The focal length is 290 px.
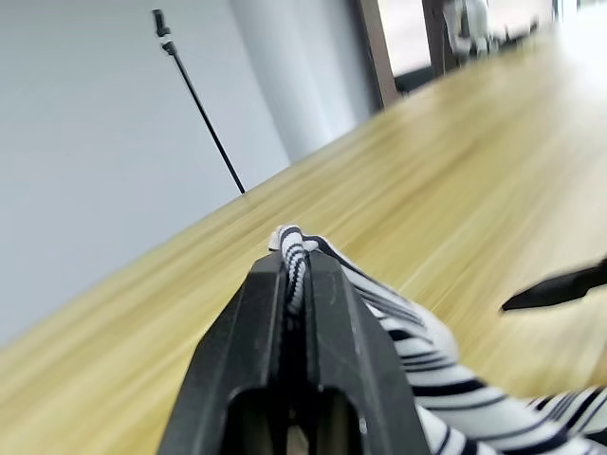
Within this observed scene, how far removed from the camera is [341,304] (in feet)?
0.21

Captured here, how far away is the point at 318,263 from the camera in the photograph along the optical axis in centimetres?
7.8

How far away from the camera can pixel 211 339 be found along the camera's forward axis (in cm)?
6.1

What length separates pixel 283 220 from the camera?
66.7 centimetres

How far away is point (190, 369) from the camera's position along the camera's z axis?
0.06 m

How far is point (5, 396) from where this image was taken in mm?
480

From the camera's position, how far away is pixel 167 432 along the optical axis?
47mm

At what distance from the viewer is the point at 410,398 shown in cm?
5.2

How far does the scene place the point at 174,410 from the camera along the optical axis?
0.05 metres
